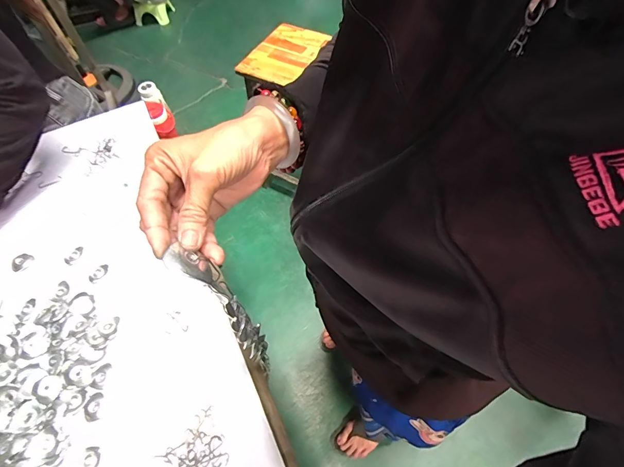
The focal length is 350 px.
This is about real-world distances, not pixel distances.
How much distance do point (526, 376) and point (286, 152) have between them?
0.234 meters

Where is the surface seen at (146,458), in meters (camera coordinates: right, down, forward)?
(-0.205, 0.279, 0.433)

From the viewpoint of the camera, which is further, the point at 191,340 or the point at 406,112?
the point at 191,340

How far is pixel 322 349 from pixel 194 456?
83.3 centimetres

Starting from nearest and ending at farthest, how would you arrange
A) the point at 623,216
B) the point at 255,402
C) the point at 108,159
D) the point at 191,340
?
1. the point at 623,216
2. the point at 255,402
3. the point at 191,340
4. the point at 108,159

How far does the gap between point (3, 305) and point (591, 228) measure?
2.341 feet

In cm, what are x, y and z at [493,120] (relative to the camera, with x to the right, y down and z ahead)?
(8.8, -5.5, 17.0)

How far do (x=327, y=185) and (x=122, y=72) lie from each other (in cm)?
217.6

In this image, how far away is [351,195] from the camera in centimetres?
25.3

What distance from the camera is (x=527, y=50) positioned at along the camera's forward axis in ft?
0.485

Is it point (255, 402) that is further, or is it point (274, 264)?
point (274, 264)

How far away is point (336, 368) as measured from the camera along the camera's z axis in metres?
1.211

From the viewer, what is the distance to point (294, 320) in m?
1.285

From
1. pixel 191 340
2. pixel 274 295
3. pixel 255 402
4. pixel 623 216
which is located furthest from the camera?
pixel 274 295

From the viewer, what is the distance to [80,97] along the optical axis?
2.646ft

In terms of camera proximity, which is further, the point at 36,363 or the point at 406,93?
the point at 36,363

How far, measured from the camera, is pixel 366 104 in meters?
0.258

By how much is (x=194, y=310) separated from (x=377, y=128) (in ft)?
1.348

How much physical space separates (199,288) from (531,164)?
492mm

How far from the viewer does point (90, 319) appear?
0.521 metres

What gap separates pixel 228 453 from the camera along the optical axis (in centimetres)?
43.6

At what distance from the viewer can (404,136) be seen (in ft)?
0.750

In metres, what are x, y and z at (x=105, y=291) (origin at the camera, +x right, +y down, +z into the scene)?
(-0.324, 0.092, 0.548)
